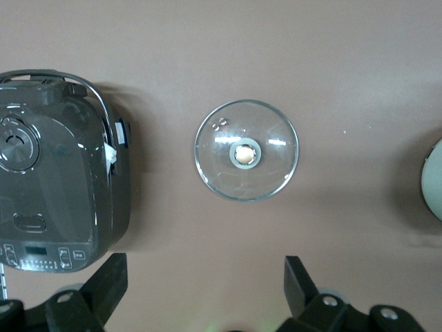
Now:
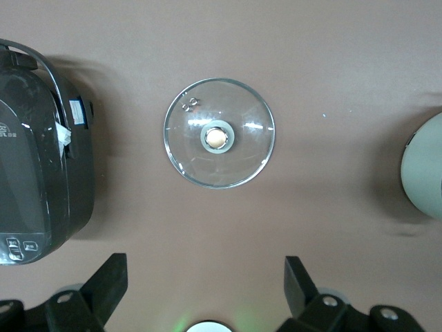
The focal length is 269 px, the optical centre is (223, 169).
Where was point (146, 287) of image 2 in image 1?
[175, 297]
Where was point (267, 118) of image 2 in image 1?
[291, 135]
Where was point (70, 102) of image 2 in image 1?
[115, 124]
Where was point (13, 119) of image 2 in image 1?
[71, 140]
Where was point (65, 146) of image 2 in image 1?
[111, 164]
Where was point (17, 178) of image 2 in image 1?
[72, 193]
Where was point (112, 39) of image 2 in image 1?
[149, 67]
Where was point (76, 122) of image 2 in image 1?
[119, 142]
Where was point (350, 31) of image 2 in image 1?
[367, 54]
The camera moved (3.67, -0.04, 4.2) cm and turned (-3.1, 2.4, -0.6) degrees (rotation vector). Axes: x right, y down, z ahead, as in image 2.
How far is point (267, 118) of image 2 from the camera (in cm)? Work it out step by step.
Same point in image 1: (291, 135)
Lens distortion: small
With the camera's turn undone = (291, 135) rotated by (3.1, -2.4, 0.6) degrees = (280, 121)
Shift in x = 280 - 267 = 13 px
Pixels from centre = 280 - 223 = 57 px
Depth = (focal length * move right - pixels from centre * move ahead) / shift = (269 * 3.67 - 57 * 4.2) / 13 = (987.23 - 239.4) / 13 = 747.83 / 13 = 57.5 cm
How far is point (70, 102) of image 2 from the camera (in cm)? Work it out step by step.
Same point in image 1: (115, 124)
Lens distortion: small
With the camera's turn undone = (115, 124) rotated by (3.1, -2.4, 0.6) degrees = (101, 107)
Shift in x = 101 - 70 = 31 px
Pixels from centre = 101 - 223 = -122 px
Depth = (focal length * move right - pixels from centre * move ahead) / shift = (269 * 3.67 - (-122) * 4.2) / 31 = (987.23 - (-512.4)) / 31 = 1499.63 / 31 = 48.4 cm
